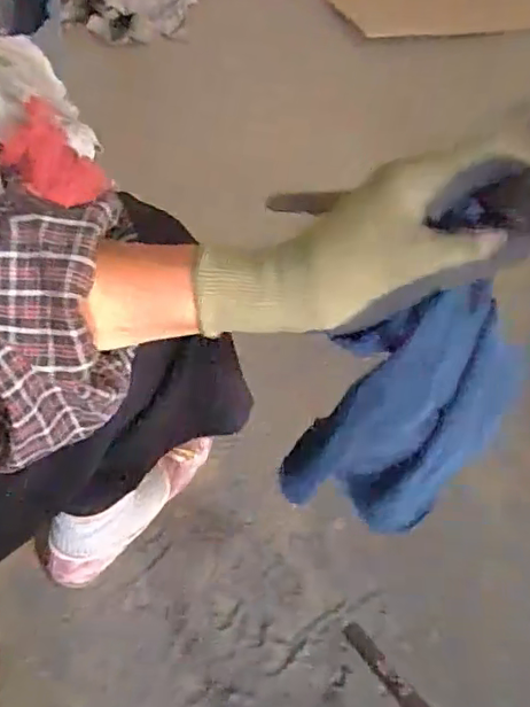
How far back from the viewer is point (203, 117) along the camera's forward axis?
5.118ft

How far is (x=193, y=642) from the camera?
74.2 cm

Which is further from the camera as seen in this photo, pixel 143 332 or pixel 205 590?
pixel 205 590

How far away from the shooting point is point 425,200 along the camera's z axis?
0.972 ft

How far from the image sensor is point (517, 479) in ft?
2.931

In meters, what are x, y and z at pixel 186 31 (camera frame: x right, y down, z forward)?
(-0.172, -0.714, 1.401)

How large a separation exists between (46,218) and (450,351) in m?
0.205

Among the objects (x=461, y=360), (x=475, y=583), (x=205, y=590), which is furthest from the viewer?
(x=475, y=583)

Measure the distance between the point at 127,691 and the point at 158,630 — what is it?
65 millimetres

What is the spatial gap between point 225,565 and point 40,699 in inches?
9.12

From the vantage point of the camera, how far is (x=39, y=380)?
0.344m

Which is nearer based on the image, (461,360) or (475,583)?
(461,360)

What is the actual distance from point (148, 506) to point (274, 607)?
186mm

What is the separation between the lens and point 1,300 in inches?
12.41

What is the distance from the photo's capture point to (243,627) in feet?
2.471

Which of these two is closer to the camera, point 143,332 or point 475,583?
point 143,332

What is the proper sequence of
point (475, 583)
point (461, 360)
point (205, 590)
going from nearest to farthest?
point (461, 360) → point (205, 590) → point (475, 583)

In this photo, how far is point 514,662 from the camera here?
2.754 ft

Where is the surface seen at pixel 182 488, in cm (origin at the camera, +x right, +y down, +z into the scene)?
(-10.1, 16.4, 82.2)

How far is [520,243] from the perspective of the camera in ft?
0.938

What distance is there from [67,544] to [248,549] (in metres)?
0.216

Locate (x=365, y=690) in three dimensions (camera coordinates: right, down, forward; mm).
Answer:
(110, 361, 724)

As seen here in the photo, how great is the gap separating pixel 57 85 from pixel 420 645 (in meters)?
0.941
